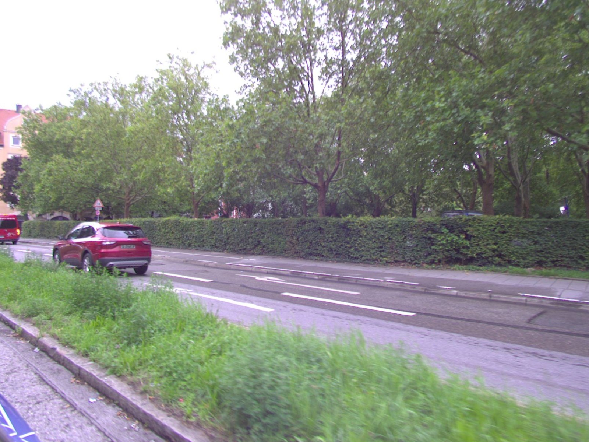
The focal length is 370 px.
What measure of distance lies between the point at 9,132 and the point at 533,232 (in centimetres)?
8290

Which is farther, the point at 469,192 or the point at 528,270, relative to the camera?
the point at 469,192

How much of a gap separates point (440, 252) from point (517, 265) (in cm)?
238

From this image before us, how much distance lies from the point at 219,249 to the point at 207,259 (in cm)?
293

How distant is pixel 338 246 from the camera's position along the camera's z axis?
15.4 meters

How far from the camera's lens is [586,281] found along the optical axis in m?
10.3

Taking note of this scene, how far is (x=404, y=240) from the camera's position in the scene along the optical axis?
45.5 ft

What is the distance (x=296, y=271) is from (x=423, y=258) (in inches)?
185

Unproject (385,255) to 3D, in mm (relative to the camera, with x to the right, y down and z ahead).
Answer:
(3502, 1292, 14182)

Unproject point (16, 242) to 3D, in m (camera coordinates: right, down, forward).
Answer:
(-23.60, 1.73, 30.78)

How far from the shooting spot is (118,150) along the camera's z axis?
3823cm

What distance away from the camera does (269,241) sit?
17.8 metres

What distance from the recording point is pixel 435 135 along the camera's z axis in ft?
40.1

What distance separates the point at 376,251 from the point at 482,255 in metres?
3.70

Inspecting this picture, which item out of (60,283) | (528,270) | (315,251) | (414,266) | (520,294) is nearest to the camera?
(60,283)

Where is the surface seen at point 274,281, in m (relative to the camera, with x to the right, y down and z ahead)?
(-0.63, 1.77, 11.10)

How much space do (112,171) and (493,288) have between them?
36.1 m

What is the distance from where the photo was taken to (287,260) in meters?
16.7

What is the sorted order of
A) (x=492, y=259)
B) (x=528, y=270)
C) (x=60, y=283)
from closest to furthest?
(x=60, y=283), (x=528, y=270), (x=492, y=259)

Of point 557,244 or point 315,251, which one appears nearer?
point 557,244

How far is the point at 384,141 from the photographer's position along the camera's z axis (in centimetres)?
1676

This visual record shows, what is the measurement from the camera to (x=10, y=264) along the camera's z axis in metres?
10.9
